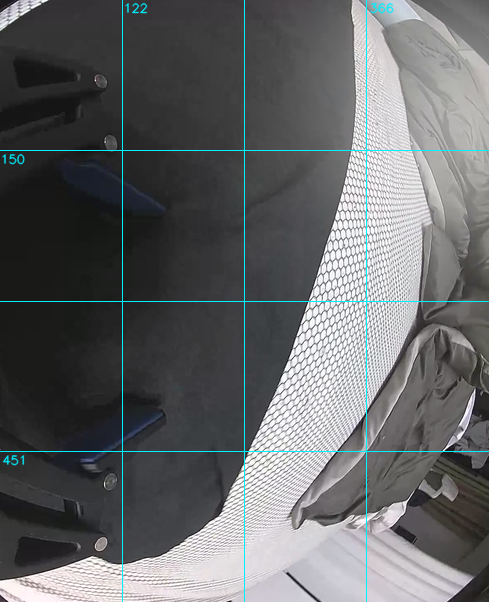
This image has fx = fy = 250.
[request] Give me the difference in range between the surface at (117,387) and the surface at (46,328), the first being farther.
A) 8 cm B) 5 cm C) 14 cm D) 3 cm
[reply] D) 3 cm
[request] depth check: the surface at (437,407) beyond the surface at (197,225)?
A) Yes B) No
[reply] A) Yes
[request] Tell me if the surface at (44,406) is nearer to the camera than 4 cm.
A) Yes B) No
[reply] B) No
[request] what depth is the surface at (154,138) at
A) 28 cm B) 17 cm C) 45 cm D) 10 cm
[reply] D) 10 cm
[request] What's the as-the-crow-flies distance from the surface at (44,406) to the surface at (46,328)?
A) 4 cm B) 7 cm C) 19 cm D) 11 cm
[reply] A) 4 cm
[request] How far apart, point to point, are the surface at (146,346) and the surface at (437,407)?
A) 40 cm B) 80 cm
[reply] B) 80 cm
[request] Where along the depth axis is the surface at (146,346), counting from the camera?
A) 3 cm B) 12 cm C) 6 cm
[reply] B) 12 cm
